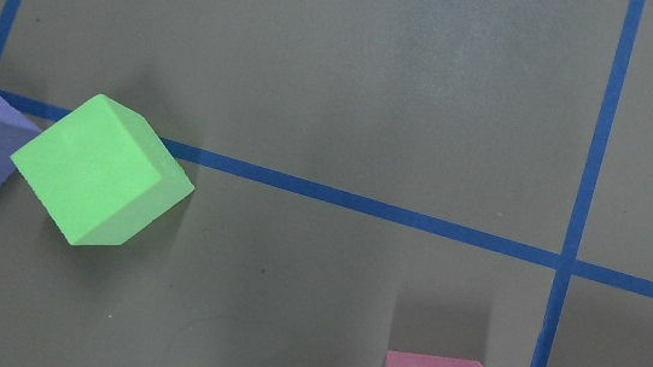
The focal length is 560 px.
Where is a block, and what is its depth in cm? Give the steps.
Position in the image: (99, 169)
Endpoints: (48, 211), (156, 136)
Size in the image = √((156 − 48)² + (211 − 136)²) = 131 px
Actual size ≈ 7.4 cm
Distance from the camera = focal length × actual size / size in the image = 560 × 7.4 / 131 = 31.6 cm
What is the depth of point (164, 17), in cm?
37.2
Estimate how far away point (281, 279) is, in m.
0.359
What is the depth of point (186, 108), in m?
0.368
